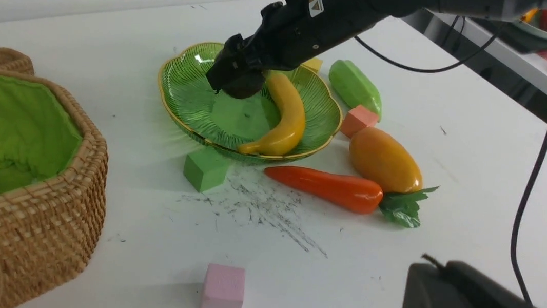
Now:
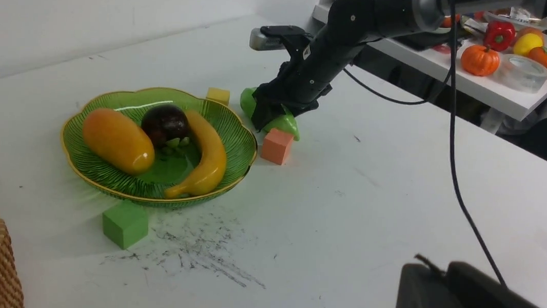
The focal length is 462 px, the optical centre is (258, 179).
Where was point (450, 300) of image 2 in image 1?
on the gripper
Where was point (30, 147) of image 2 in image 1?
[126, 81]
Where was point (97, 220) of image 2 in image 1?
[179, 161]
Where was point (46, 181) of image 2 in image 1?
[137, 116]
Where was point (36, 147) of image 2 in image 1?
[131, 82]
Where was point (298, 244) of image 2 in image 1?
[366, 223]
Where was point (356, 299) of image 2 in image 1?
hidden
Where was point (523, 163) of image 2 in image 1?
out of view
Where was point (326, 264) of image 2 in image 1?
[391, 248]
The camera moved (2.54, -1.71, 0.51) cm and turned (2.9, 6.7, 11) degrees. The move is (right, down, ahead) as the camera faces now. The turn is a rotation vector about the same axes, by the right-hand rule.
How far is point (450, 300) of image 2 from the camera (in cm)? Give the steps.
Match in image 1: it moves with the camera, so can't triangulate
Estimated depth: about 9.6 cm
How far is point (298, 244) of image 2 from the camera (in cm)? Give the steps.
Match in image 1: (366, 223)
Lens distortion: small
Corrected for the turn = (366, 223) rotated by (-2.9, -6.7, -11) degrees = (319, 229)
Disparity in x = 319 - 298 = 21 px
Pixels from centre = 319 - 258 = 61 px
Depth = (focal length * move right - pixels from centre * move ahead) / disparity = (462 * 2.54 - 61 * 0.51) / 21 = (1173.48 - 31.11) / 21 = 1142.37 / 21 = 54.4 cm
